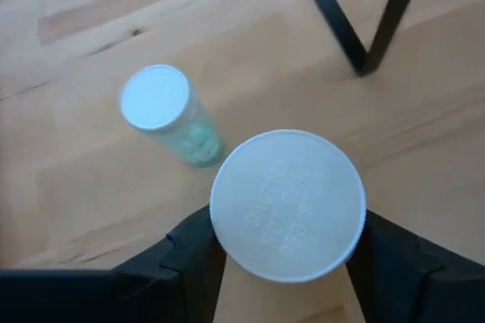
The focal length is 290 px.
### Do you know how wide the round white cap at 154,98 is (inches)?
About 1.1in across.

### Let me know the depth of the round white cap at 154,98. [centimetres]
10.9cm.

